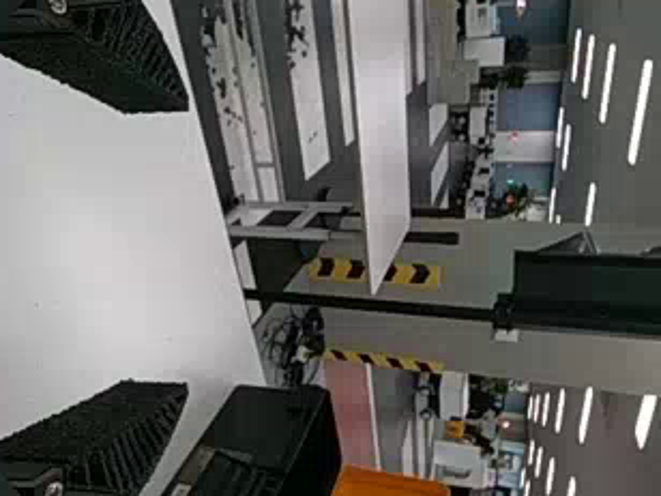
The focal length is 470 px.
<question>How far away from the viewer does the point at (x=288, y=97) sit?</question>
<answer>About 96.1 inches from the camera.</answer>
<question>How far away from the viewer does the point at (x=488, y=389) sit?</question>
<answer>About 380.2 inches from the camera.</answer>
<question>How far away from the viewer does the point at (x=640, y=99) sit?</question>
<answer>About 208.4 inches from the camera.</answer>
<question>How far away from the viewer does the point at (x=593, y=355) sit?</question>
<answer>About 94.8 inches from the camera.</answer>
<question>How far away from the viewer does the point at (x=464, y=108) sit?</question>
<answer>About 381.7 inches from the camera.</answer>
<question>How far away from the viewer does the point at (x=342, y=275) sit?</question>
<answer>About 107.4 inches from the camera.</answer>
